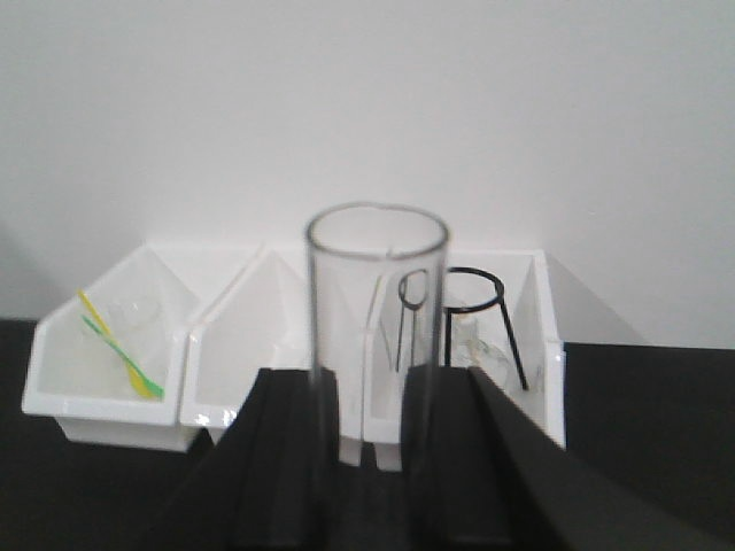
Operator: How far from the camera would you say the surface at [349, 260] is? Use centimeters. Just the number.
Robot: 10.0
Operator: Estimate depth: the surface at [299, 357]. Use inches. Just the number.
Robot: 25.1
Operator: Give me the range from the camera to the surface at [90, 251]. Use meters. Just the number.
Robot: 0.724
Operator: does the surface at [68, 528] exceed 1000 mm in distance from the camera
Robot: nope
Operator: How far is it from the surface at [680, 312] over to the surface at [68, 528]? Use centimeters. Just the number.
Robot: 60.6
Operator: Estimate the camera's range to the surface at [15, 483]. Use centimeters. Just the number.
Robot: 51.1
